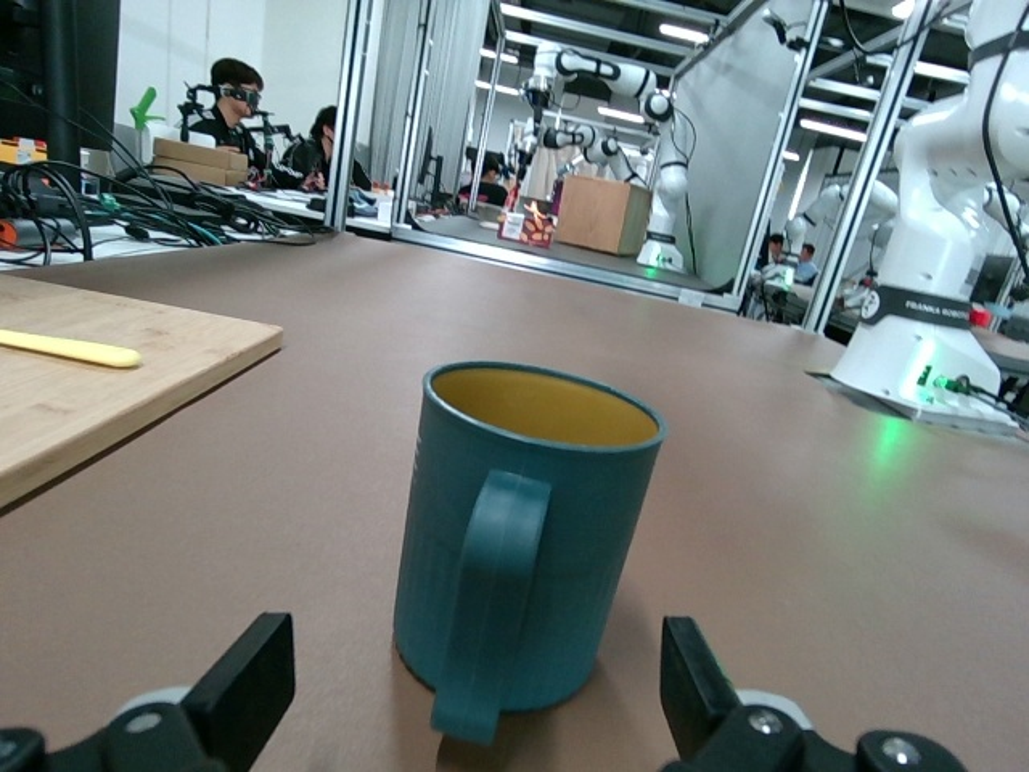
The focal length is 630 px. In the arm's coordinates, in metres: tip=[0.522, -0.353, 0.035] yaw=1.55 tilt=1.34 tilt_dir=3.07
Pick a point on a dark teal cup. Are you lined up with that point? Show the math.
Dark teal cup: pixel (534, 457)
Where the gripper would land if lowered vertically: (480, 628)
Offset right in the image ≈ 0.007 m
Offset up in the image ≈ 0.014 m
Image right, in the arm's axes = (cos(yaw), sin(yaw)) = (cos(1.55), sin(1.55)) = (0.021, 1.000)
Image up, in the arm's axes = (-sin(yaw), cos(yaw)) = (-1.000, 0.021)
Move = offset right × image right + offset up × image up = 0.007 × (0.021, 1.000) + 0.014 × (-1.000, 0.021) = (-0.014, 0.007) m
Target = tip + move = (0.522, -0.353) + (-0.014, 0.007) = (0.508, -0.346) m
Length of the move = √((-0.014)² + 0.007²) = 0.016 m
Lined up (within 0.02 m)? 0.016 < 0.02, so yes
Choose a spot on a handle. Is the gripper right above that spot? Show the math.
Handle: pixel (502, 537)
Where the gripper would land if lowered vertically: (480, 628)
Offset right in the image ≈ 0.001 m
Offset up in the image ≈ -0.005 m (measured in the arm's xy plane; from this camera angle, the point appears above the landing spot)
Image right, in the arm's axes = (cos(yaw), sin(yaw)) = (cos(1.55), sin(1.55)) = (0.021, 1.000)
Image up, in the arm's axes = (-sin(yaw), cos(yaw)) = (-1.000, 0.021)
Move = offset right × image right + offset up × image up = 0.001 × (0.021, 1.000) + (-0.005) × (-1.000, 0.021) = (0.005, 0.001) m
Target = tip + move = (0.522, -0.353) + (0.005, 0.001) = (0.527, -0.352) m
Length of the move = √(0.005² + 0.001²) = 0.005 m
Lined up (within 0.02 m)? 0.005 < 0.02, so yes
